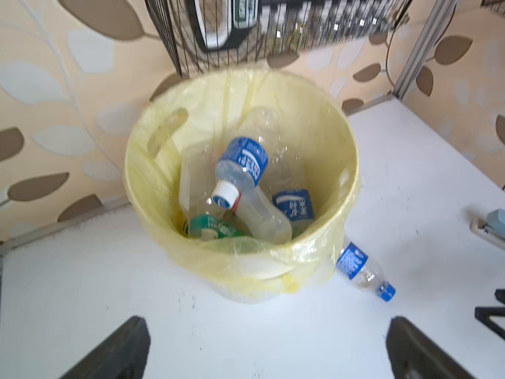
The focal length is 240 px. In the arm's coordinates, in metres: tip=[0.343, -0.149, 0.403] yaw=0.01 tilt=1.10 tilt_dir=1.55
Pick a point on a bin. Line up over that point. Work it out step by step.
Bin: pixel (251, 268)
Where the gripper would land: (257, 371)
Gap right in the picture ≈ -0.010 m
Gap up in the picture ≈ 0.064 m
Picture right, in the arm's axes = (cos(yaw), sin(yaw)) = (cos(0.01), sin(0.01)) = (1.000, 0.010)
Picture up, in the arm's axes = (-sin(yaw), cos(yaw)) = (-0.010, 1.000)
Move = gap right × picture right + gap up × picture up = -0.010 × (1.000, 0.010) + 0.064 × (-0.010, 1.000) = (-0.011, 0.064) m
Goal = tip + move = (0.343, -0.149) + (-0.011, 0.064) = (0.332, -0.085) m
Distance to move = √((-0.011)² + 0.064²) = 0.065 m
Already lined up (within 0.02 m)? 0.065 ≥ 0.02, so no
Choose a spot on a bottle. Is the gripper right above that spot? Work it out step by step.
Bottle: pixel (365, 275)
Where the gripper would land: (257, 371)
Gap right in the picture ≈ 0.190 m
Gap up in the picture ≈ 0.131 m
Picture right, in the arm's axes = (cos(yaw), sin(yaw)) = (cos(0.01), sin(0.01)) = (1.000, 0.010)
Picture up, in the arm's axes = (-sin(yaw), cos(yaw)) = (-0.010, 1.000)
Move = gap right × picture right + gap up × picture up = 0.190 × (1.000, 0.010) + 0.131 × (-0.010, 1.000) = (0.189, 0.133) m
Goal = tip + move = (0.343, -0.149) + (0.189, 0.133) = (0.532, -0.016) m
Distance to move = √(0.189² + 0.133²) = 0.231 m
Lined up (within 0.02 m)? 0.231 ≥ 0.02, so no
